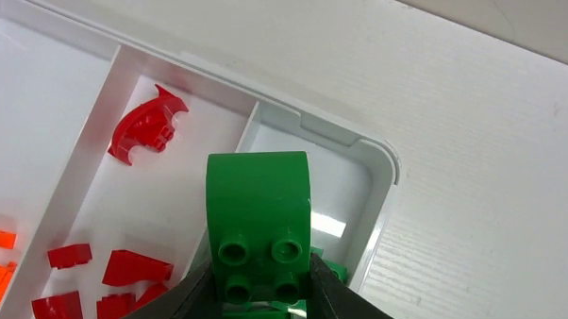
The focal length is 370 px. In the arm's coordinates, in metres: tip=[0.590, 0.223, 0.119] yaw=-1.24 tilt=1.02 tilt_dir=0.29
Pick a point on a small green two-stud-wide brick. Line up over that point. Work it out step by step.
Small green two-stud-wide brick: pixel (258, 192)
Going straight down, the gripper lands at: (265, 262)
Offset right in the picture ≈ -0.003 m
Offset up in the picture ≈ 0.022 m
Picture right, in the arm's axes = (cos(yaw), sin(yaw)) = (cos(-1.24), sin(-1.24)) = (0.325, -0.946)
Picture up, in the arm's axes = (-sin(yaw), cos(yaw)) = (0.946, 0.325)
Move = offset right × picture right + offset up × picture up = -0.003 × (0.325, -0.946) + 0.022 × (0.946, 0.325) = (0.020, 0.010) m
Goal = tip + move = (0.590, 0.223) + (0.020, 0.010) = (0.610, 0.233) m
Length of the move = √(0.020² + 0.010²) = 0.022 m
Lined up already (within 0.02 m)? 0.022 ≥ 0.02, so no
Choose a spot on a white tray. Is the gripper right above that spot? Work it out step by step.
White tray: pixel (57, 83)
Going straight down, the gripper lands at: (265, 262)
Offset right in the picture ≈ -0.125 m
Offset up in the picture ≈ 0.111 m
Picture right, in the arm's axes = (cos(yaw), sin(yaw)) = (cos(-1.24), sin(-1.24)) = (0.325, -0.946)
Picture up, in the arm's axes = (-sin(yaw), cos(yaw)) = (0.946, 0.325)
Move = offset right × picture right + offset up × picture up = -0.125 × (0.325, -0.946) + 0.111 × (0.946, 0.325) = (0.064, 0.154) m
Goal = tip + move = (0.590, 0.223) + (0.064, 0.154) = (0.654, 0.377) m
Length of the move = √(0.064² + 0.154²) = 0.167 m
Lined up (within 0.02 m)? 0.167 ≥ 0.02, so no
